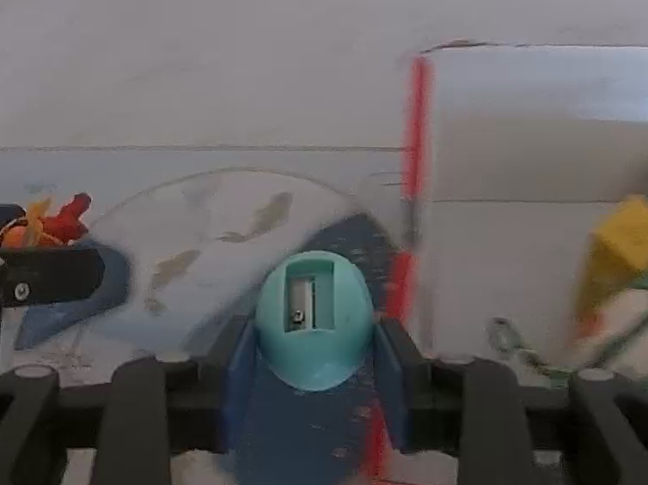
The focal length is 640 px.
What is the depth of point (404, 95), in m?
0.446
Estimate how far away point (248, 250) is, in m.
0.377
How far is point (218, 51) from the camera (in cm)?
52.4
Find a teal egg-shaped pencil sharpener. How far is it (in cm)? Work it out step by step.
Position in the image: (314, 315)
Edge pixels: (314, 251), (314, 391)
Span in the image = 391 - 251 = 140 px
True span ≈ 3.2 cm
Distance = focal length × true span / span in the image = 640 × 3.2 / 140 = 14.6 cm
